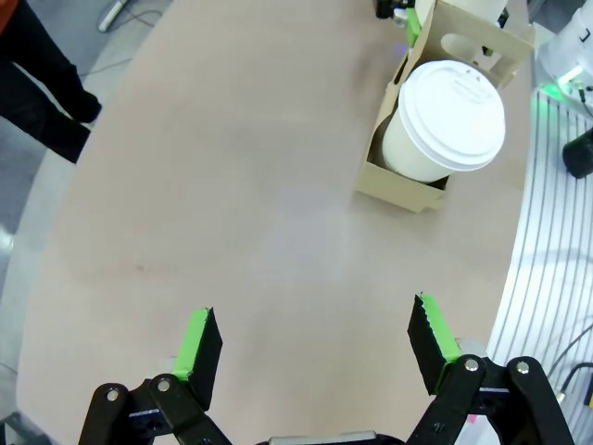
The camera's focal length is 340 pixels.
| sensor-to-carrier at (x=398, y=190) distance | 33.6 centimeters |
| distance camera to the spot at (x=138, y=91) | 43.4 centimeters |
| farthest of the spot at (x=324, y=423) and the spot at (x=305, y=64) | the spot at (x=305, y=64) |
| depth to the spot at (x=580, y=257) | 49.8 centimeters |
